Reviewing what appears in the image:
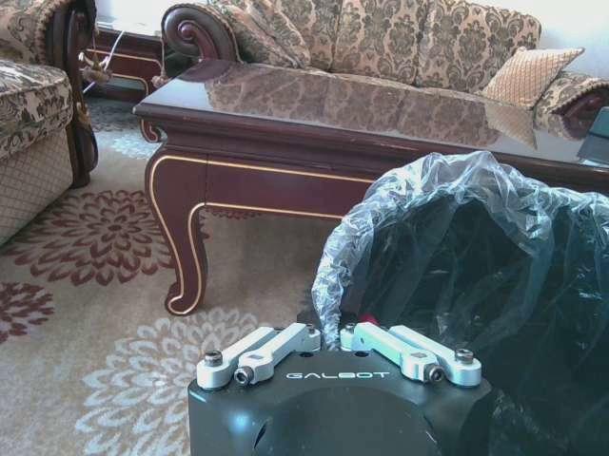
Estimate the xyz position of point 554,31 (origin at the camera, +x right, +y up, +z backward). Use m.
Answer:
(1.767, 1.438, -2.634)

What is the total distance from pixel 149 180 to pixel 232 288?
42.0cm

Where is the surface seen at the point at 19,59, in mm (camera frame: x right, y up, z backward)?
(-824, 504, -1071)

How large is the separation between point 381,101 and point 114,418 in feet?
3.389

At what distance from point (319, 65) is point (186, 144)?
5.931 feet

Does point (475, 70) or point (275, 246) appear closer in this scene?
point (275, 246)

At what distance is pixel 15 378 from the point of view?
72.1 centimetres

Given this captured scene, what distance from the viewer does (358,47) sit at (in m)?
2.277

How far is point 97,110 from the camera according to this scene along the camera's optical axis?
2.294m

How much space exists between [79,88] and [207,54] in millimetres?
640

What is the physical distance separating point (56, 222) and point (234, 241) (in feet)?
1.865

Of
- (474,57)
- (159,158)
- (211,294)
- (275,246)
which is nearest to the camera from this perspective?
(159,158)

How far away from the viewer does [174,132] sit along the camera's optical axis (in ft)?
2.300

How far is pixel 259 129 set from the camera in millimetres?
690

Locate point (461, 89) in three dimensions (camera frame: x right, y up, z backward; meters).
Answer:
(1.013, 0.935, -2.410)

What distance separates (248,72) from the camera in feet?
4.043

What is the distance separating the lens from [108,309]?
0.913 metres

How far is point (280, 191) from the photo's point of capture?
31.14 inches

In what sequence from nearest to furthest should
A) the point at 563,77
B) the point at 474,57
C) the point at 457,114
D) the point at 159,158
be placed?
the point at 159,158, the point at 457,114, the point at 563,77, the point at 474,57

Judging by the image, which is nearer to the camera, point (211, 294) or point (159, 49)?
point (211, 294)

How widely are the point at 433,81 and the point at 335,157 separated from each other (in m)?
1.977

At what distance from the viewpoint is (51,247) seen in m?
1.083
